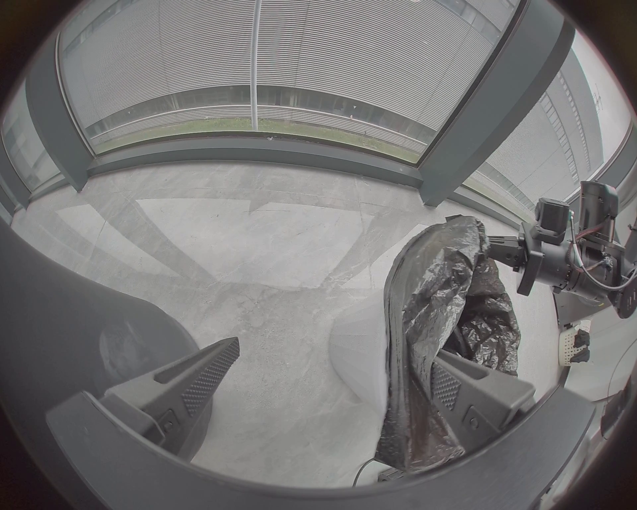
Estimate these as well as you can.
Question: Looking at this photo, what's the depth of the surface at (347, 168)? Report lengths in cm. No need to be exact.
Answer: The camera is 51 centimeters from the surface at (347, 168).

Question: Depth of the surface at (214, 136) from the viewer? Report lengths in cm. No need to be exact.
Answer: The camera is 43 centimeters from the surface at (214, 136).

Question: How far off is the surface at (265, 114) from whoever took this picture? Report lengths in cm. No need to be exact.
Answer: Its depth is about 40 centimeters.

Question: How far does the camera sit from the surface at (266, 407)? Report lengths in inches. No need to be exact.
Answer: I'd say 10 inches.

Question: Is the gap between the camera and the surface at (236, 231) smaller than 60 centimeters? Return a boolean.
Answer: true

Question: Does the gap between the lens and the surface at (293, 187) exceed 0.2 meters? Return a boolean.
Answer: true

